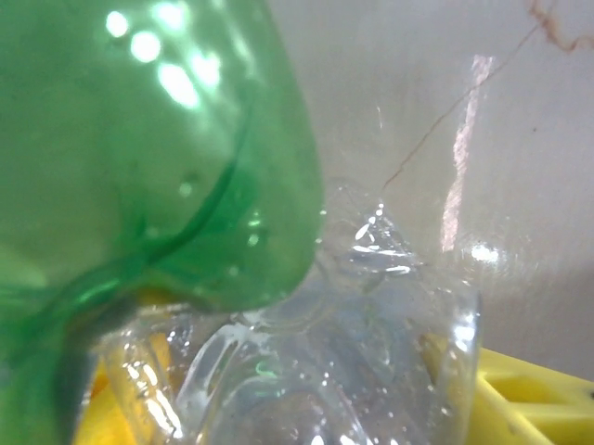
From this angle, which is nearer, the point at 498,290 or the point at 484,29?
the point at 484,29

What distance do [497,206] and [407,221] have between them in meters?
0.021

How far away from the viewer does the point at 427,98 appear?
0.070 metres

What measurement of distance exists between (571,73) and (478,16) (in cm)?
2.2

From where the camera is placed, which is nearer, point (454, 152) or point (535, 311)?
point (454, 152)

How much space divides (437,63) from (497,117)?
1.8cm

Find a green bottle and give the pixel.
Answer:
(139, 139)

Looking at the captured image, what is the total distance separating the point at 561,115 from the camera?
0.072 metres

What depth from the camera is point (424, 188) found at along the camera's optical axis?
0.269 feet

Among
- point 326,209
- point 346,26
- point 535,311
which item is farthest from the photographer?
point 535,311

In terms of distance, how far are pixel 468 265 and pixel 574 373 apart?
74mm

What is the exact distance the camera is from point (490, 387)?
66mm

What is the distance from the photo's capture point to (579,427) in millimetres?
58

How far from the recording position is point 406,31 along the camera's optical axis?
2.48 inches

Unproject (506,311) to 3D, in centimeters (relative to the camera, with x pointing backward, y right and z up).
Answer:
(-10.7, 6.3, -2.7)

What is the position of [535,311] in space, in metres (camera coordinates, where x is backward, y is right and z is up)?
(-0.108, 0.072, -0.027)

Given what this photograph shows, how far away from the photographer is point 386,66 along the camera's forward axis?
0.218 ft

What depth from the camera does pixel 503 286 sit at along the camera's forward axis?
0.101m
